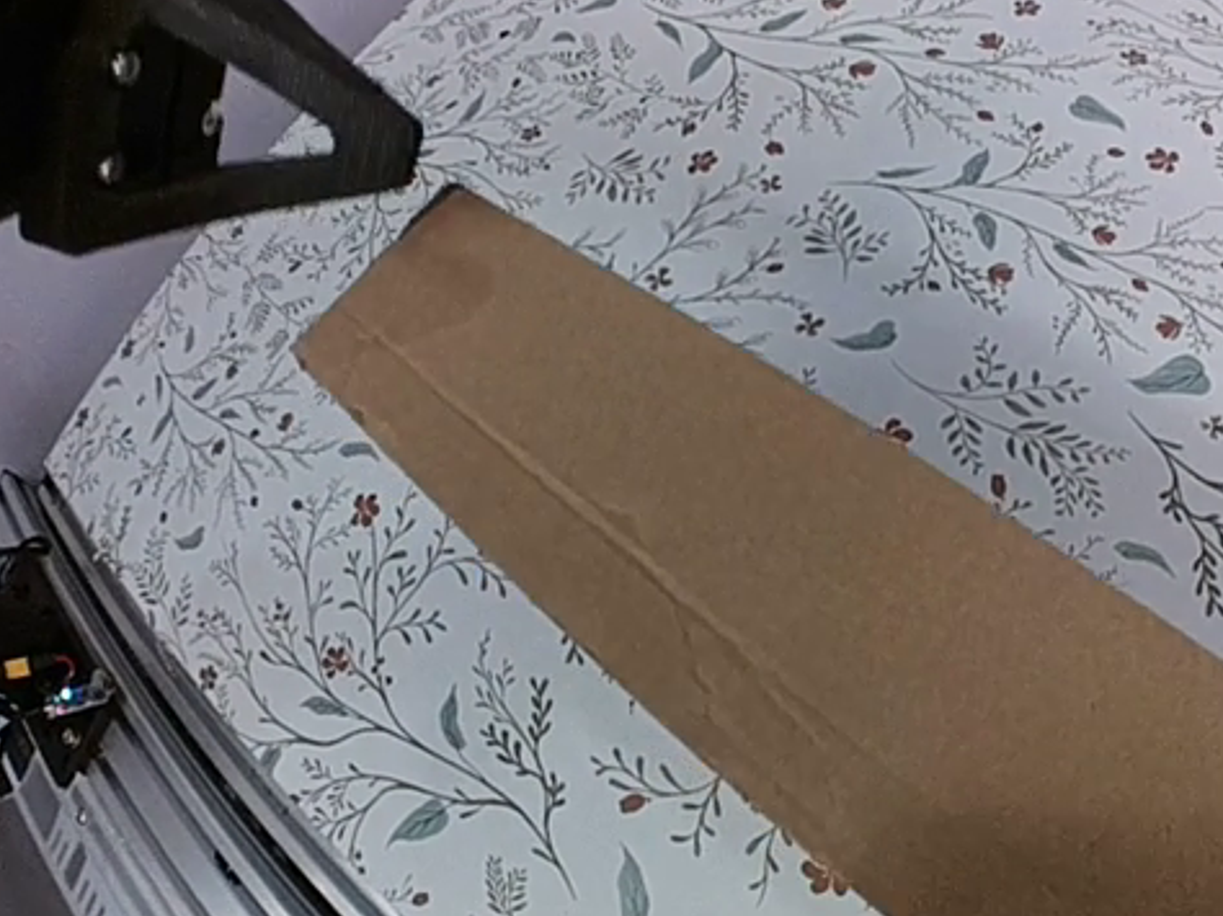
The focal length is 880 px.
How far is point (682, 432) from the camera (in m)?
0.161
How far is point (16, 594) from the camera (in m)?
0.457
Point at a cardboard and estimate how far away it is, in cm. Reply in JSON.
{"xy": [1136, 852], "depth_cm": 11.3}
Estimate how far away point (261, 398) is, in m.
0.468
